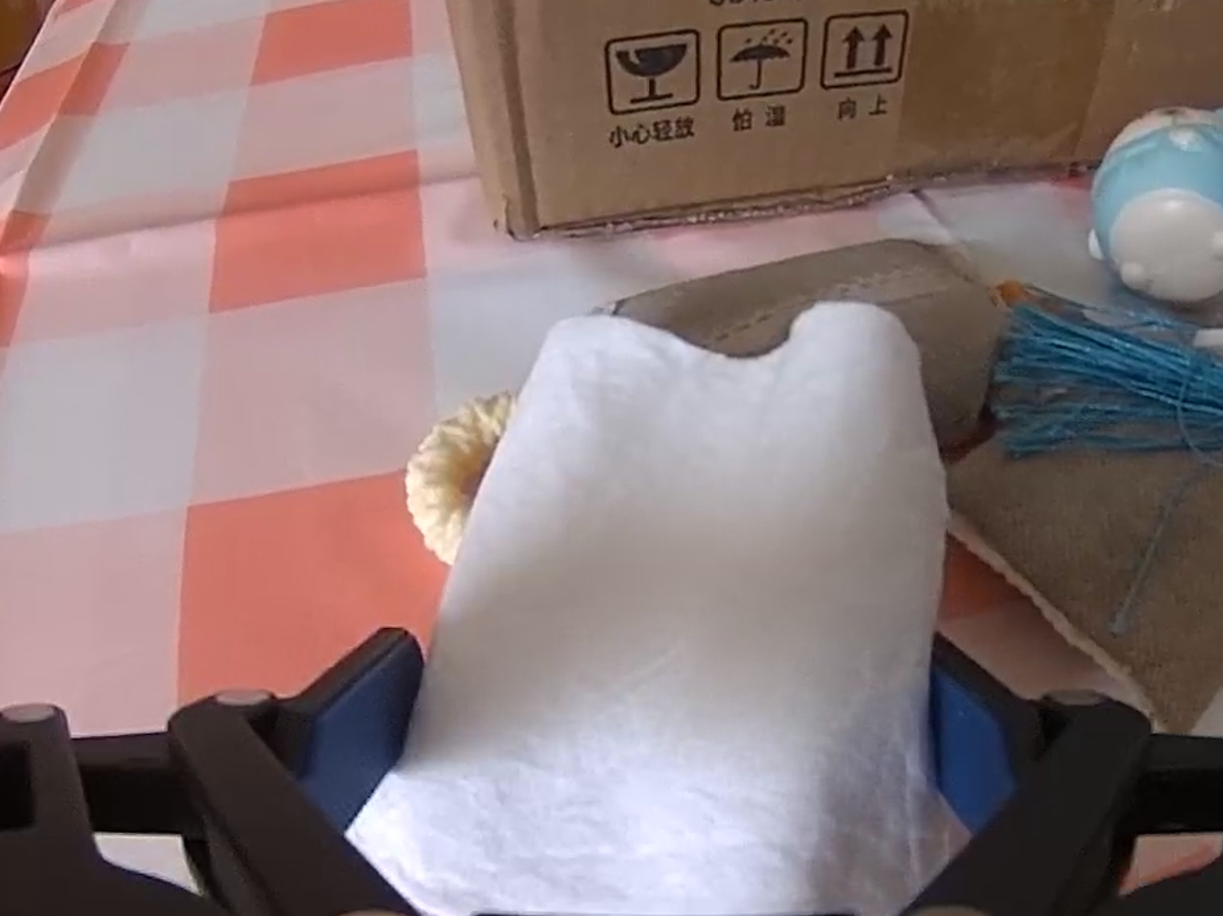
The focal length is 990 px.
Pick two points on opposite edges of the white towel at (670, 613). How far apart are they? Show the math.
Physical size ≈ 6.7 cm
Edge pixels: (440, 610), (933, 618)
Size in pixels = √((933 − 440)² + (618 − 610)²) = 493 px
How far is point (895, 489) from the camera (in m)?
0.133
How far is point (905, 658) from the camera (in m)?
0.121
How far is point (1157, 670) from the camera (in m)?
0.145
